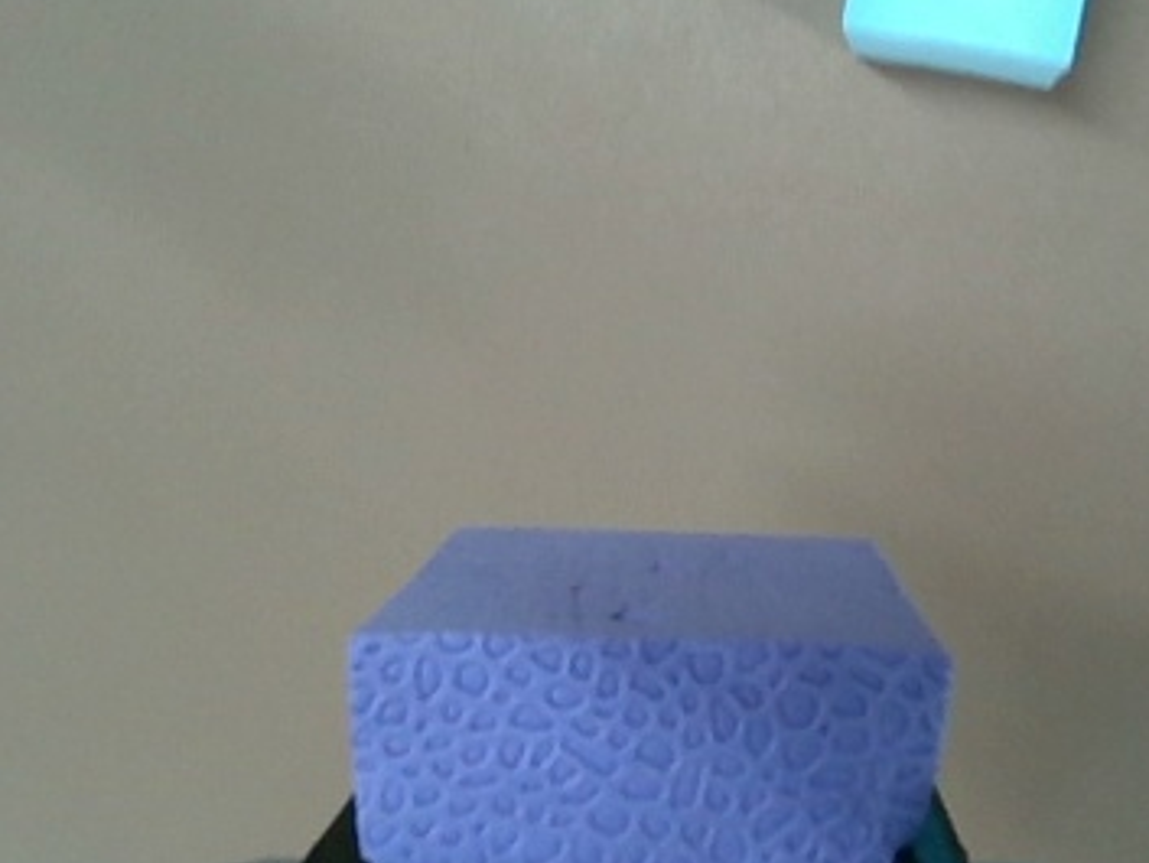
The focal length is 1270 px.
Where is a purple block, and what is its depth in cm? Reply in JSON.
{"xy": [646, 757], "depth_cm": 12.1}
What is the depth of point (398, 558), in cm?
43.2
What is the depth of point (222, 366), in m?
0.432
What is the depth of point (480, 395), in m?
0.421
